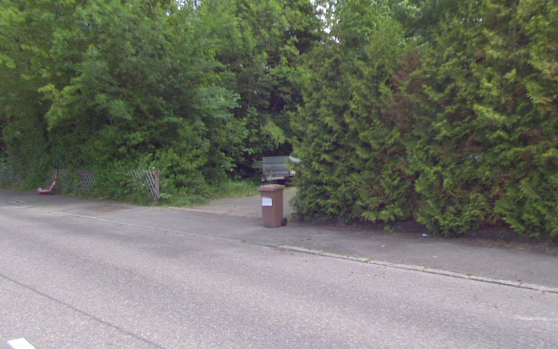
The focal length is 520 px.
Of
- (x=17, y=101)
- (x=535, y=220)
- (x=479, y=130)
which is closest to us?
(x=535, y=220)

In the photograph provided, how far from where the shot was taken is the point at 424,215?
9590 millimetres

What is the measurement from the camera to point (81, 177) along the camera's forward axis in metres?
20.5

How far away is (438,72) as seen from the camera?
9.55 meters

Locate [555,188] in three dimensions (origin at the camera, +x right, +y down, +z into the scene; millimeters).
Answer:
(4532, 221, 8375)

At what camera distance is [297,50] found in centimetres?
2711

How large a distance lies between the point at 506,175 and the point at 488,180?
309 millimetres

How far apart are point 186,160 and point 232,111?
776 centimetres

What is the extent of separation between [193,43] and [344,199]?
13793 mm

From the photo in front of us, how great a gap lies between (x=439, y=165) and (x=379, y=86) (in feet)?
6.71

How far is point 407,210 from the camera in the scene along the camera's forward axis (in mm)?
10017

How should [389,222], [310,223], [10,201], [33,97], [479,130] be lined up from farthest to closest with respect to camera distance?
[33,97] → [10,201] → [310,223] → [389,222] → [479,130]

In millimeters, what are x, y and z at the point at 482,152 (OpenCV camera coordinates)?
(3567, -379, 8918)

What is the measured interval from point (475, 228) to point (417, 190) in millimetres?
1339

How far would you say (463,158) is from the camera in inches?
362

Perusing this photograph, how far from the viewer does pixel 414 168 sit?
9.67 meters

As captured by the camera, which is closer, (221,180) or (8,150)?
(221,180)

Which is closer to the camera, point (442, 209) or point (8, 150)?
point (442, 209)

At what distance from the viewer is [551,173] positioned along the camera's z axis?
8143mm

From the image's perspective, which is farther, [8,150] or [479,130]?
[8,150]

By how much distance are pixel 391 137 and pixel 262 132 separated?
51.9ft

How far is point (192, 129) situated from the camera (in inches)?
723

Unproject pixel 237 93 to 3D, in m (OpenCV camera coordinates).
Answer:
(-1.83, -3.47, 22.74)
